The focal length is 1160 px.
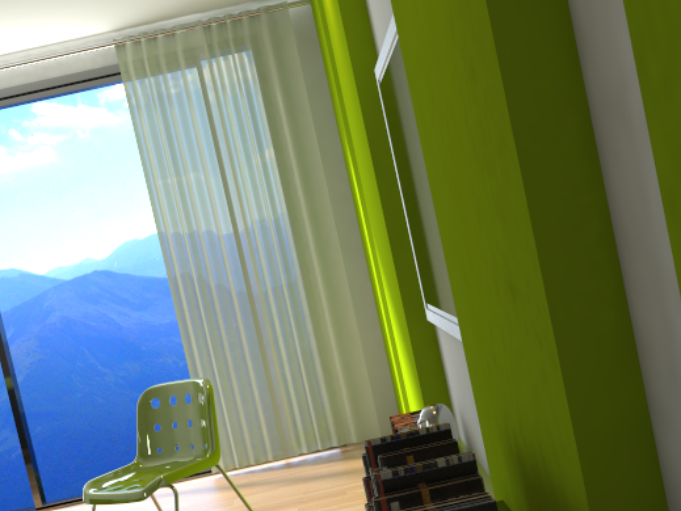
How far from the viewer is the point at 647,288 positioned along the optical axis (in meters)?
1.40

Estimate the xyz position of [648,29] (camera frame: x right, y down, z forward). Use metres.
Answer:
(0.23, -0.17, 0.88)

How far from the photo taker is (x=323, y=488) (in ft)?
19.1

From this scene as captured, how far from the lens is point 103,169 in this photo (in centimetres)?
1302

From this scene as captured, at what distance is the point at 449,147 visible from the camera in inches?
84.1

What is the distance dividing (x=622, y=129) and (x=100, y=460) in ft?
40.2

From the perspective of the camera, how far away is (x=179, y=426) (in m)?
4.94

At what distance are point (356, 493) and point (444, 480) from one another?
12.5ft

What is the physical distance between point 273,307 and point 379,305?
726mm

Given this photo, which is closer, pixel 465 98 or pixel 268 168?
pixel 465 98

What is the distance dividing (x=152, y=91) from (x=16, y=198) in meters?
6.67

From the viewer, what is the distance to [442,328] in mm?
3751

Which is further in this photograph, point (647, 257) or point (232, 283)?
point (232, 283)

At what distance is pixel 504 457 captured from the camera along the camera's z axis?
2.28 metres

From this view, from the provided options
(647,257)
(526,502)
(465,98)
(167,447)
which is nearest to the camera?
(647,257)

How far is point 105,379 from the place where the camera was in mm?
12998

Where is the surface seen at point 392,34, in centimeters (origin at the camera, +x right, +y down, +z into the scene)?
(15, -63, 338)

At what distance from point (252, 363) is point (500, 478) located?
440 centimetres

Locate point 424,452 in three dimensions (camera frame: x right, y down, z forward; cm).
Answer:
(15, 35, 204)

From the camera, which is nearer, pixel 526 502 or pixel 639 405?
pixel 639 405

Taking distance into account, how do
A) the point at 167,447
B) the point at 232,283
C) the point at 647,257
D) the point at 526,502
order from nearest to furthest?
the point at 647,257, the point at 526,502, the point at 167,447, the point at 232,283

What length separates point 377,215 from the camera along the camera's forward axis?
15.8 feet

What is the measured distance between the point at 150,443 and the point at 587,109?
12.5 ft
